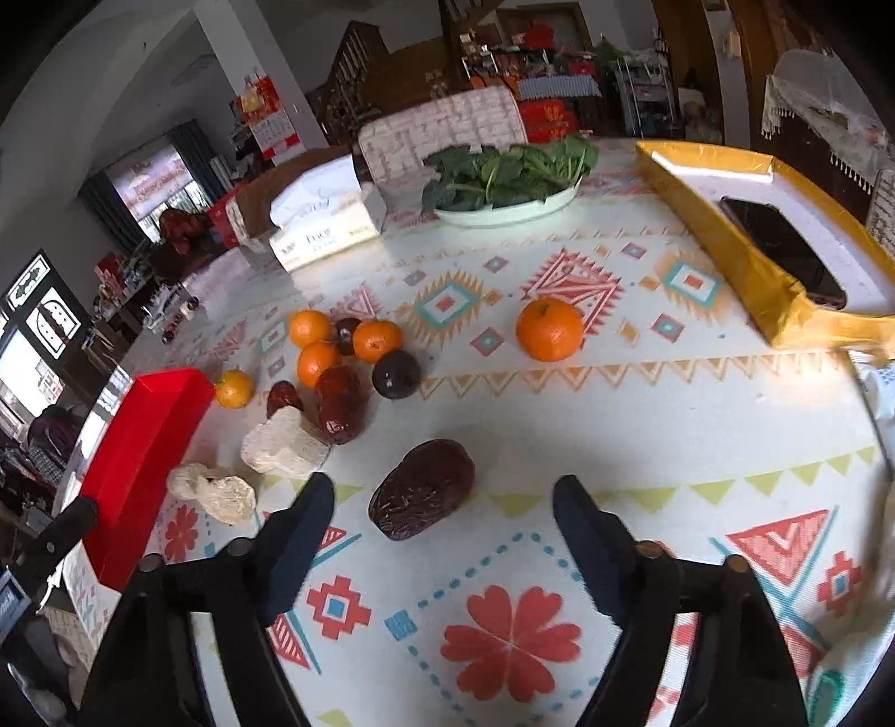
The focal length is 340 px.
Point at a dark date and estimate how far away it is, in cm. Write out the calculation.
Location: (430, 483)
Edge pixels: (398, 465), (448, 515)
Span in pixels = sqrt((448 - 398)**2 + (515 - 465)**2) = 71 px
Actual span ~ 2.9 cm
Distance = focal length * actual span / span in pixels = 340 * 2.9 / 71 = 13.9 cm
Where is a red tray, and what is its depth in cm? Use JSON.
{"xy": [156, 435], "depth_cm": 22.2}
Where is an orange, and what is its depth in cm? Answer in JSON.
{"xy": [548, 324], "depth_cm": 16.3}
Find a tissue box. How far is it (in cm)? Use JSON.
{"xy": [306, 241], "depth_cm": 37.1}
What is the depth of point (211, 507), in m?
0.166
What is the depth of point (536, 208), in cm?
27.7
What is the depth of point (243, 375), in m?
0.248
